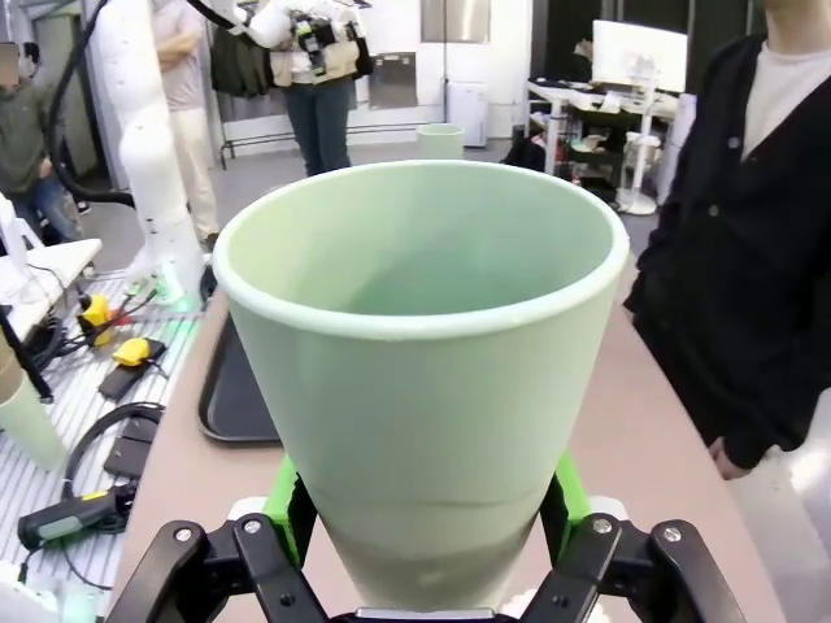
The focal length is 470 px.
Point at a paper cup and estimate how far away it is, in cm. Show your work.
Pixel: (439, 139)
Opposite edges: (418, 141), (462, 141)
Apparent size = 462 − 418 = 44 px
Real size ≈ 7.8 cm
Distance from the camera = focal length × real size ÷ apparent size = 470 × 7.8 ÷ 44 = 83.3 cm
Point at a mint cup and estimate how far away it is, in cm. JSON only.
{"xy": [486, 271], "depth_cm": 12.1}
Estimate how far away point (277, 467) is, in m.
0.433
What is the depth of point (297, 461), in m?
0.093
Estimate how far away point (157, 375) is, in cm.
74.4
